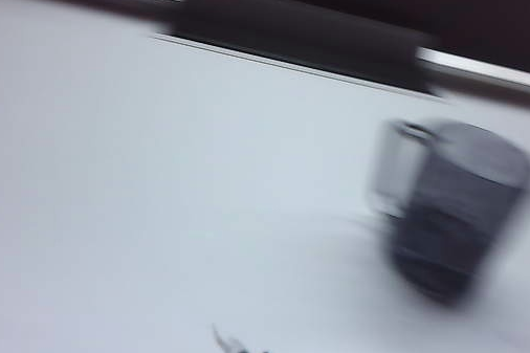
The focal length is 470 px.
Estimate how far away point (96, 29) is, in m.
0.552
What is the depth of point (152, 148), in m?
0.388
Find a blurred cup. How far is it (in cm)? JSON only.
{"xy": [455, 206], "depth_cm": 28.5}
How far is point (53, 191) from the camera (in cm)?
31.9
